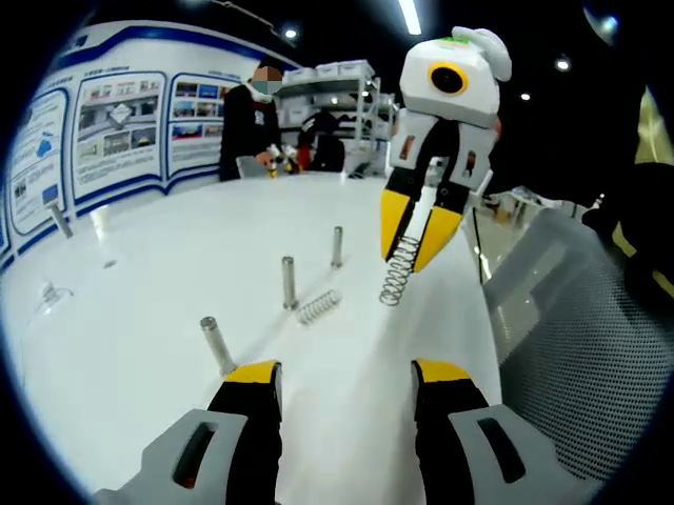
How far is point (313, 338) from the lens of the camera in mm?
197

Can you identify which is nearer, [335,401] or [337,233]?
[335,401]

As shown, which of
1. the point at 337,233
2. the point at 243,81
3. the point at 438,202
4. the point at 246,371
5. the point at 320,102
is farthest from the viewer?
the point at 320,102

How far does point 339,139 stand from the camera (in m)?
2.150

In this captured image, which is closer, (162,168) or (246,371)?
(246,371)

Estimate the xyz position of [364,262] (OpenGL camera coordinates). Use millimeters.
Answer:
(34, -6, -340)

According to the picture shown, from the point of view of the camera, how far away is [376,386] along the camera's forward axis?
15.4 cm

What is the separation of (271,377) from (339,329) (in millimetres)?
125

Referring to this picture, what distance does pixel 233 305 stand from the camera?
223 millimetres

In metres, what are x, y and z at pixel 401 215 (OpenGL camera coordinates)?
(0.040, 0.029, -0.146)

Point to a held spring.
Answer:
(400,271)

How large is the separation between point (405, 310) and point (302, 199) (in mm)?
565

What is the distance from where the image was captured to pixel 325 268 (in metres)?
0.313

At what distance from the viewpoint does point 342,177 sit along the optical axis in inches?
47.81

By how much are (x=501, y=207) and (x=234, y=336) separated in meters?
5.012

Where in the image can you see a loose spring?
(318, 305)

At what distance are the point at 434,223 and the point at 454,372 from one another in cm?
9.2

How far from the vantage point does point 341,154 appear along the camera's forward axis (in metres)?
2.175

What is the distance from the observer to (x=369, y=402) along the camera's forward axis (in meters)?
0.141
